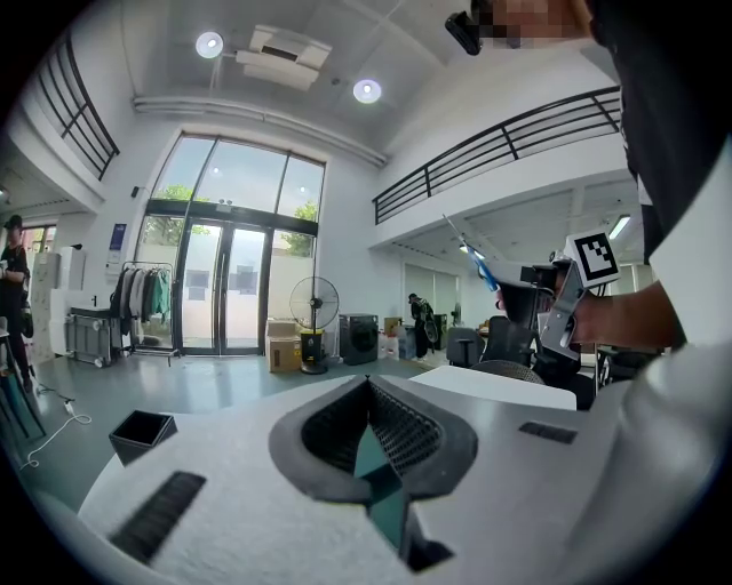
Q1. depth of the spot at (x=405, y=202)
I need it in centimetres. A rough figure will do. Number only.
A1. 343

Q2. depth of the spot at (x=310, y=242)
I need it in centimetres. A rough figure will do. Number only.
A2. 363

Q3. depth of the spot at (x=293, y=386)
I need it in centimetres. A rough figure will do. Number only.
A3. 201

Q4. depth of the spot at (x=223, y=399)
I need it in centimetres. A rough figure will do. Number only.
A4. 141

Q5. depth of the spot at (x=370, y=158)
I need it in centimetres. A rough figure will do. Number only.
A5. 394

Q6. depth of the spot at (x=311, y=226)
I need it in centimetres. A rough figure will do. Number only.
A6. 359

